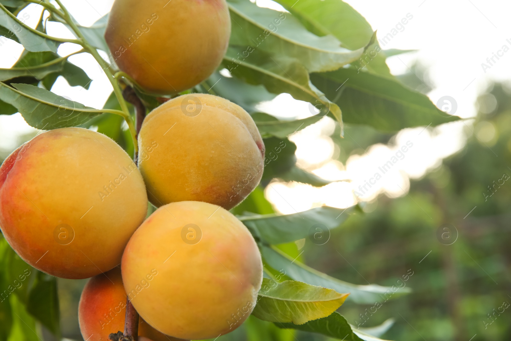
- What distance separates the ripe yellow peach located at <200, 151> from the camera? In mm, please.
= 270
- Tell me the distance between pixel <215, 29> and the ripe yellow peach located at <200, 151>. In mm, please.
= 83
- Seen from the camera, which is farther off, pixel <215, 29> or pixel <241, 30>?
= pixel <241, 30>
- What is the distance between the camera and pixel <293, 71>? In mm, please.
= 335
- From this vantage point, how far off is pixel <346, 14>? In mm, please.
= 375
